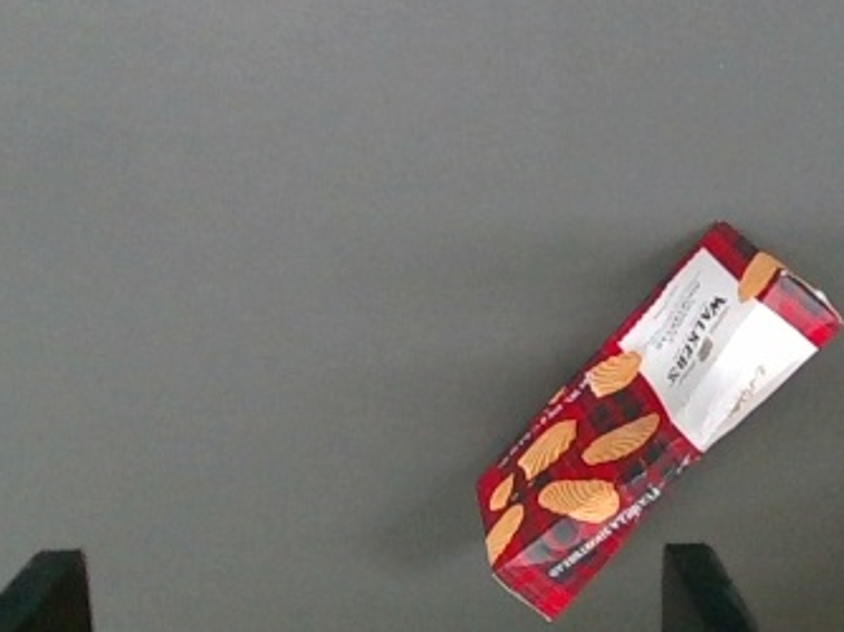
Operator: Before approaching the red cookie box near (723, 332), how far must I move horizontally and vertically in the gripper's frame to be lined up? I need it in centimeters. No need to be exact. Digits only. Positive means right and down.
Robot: (15, 4)
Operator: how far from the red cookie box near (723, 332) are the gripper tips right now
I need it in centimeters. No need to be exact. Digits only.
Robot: 35
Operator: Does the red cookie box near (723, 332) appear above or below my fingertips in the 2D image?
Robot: above
